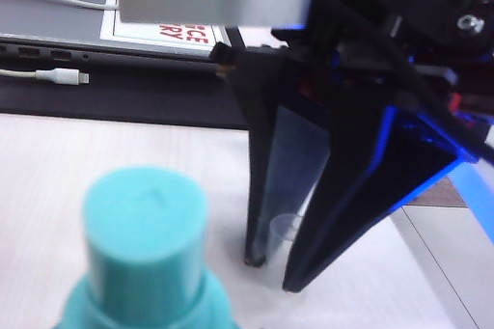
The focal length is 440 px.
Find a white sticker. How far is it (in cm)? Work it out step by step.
Pixel: (201, 38)
Edges: (102, 24), (223, 39)
Span in the image = √((223 − 102)² + (39 − 24)²) = 122 px
True span ≈ 8.9 cm
Depth = focal length × true span / span in the image = 440 × 8.9 / 122 = 32.1 cm
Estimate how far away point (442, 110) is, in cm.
12.3
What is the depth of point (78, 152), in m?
0.24
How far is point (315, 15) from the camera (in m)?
0.15
